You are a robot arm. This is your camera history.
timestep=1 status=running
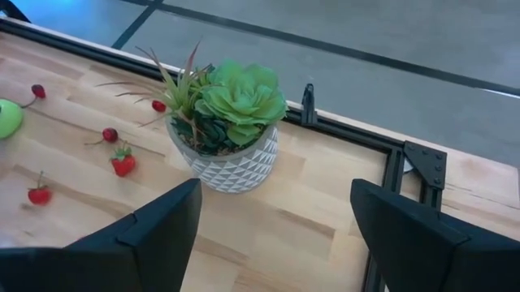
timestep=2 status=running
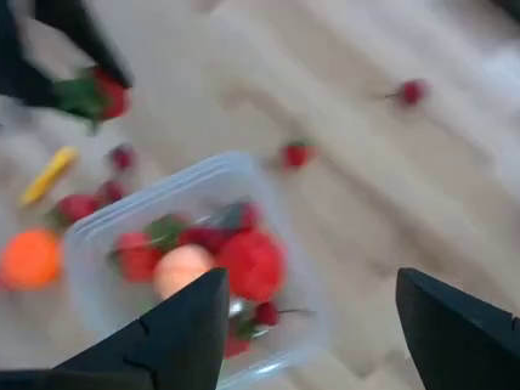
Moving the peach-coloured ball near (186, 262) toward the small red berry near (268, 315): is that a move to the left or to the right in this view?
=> right
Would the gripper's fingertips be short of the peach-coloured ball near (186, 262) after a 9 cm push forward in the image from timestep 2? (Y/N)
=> Y
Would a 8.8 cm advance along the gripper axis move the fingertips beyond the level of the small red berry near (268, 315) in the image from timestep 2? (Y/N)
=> N
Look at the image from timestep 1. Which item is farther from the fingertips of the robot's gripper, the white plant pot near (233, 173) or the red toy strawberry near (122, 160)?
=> the red toy strawberry
